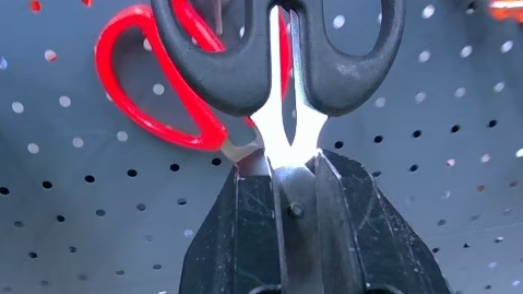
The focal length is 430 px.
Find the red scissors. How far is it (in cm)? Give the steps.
Pixel: (212, 138)
Edge pixels: (105, 25), (215, 150)
Span in the image = √((215 − 105)² + (150 − 25)²) = 167 px
Actual span ≈ 8.2 cm
Depth = focal length × actual span ÷ span in the image = 430 × 8.2 ÷ 167 = 21.1 cm
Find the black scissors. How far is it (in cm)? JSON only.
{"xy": [237, 80], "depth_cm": 9.4}
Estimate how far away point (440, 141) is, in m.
0.260
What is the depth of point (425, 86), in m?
0.242
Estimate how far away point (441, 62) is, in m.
0.237
